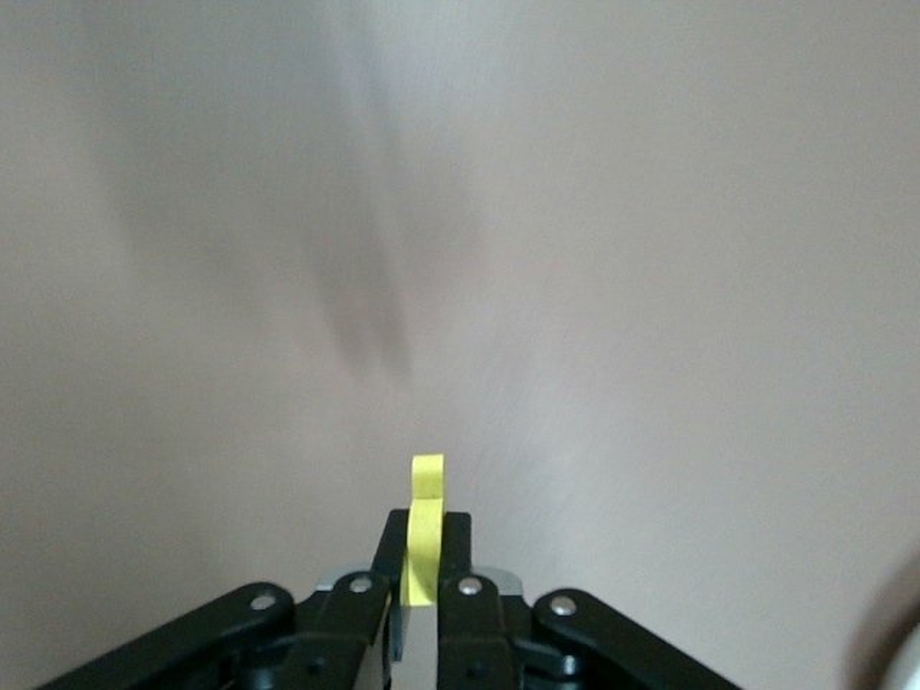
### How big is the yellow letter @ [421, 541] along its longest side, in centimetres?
3.9 cm

